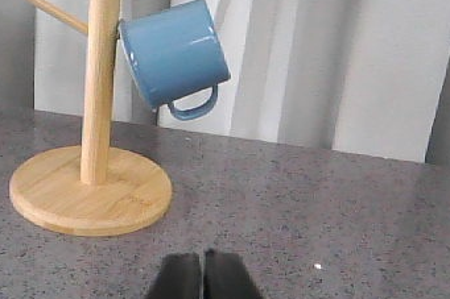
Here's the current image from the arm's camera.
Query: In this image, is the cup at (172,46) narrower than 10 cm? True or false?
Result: true
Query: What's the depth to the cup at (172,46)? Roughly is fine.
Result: 46 cm
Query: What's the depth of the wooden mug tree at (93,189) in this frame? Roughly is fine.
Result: 52 cm
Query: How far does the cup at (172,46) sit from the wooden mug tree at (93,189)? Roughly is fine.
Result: 14 cm
